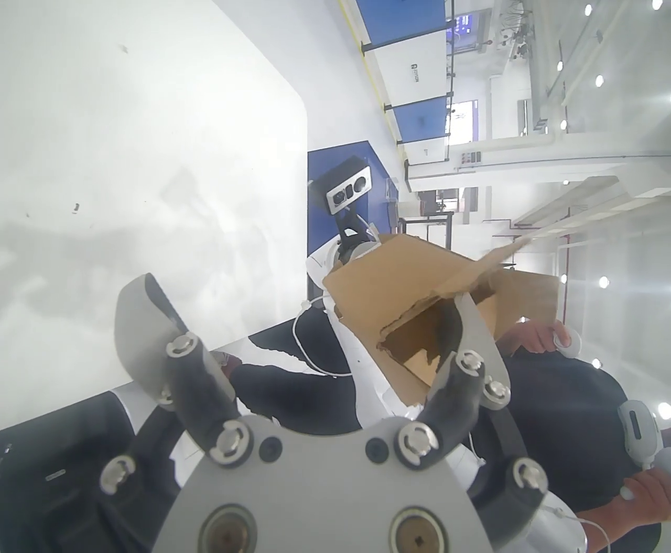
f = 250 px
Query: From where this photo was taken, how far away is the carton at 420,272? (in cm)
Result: 15.6 cm.
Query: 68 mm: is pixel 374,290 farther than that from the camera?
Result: Yes.
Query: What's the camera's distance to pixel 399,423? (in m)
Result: 0.061 m.
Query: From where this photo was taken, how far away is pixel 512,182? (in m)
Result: 5.022 m.
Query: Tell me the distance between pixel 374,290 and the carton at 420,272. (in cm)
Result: 3.1 cm.
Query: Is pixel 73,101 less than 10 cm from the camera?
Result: No.
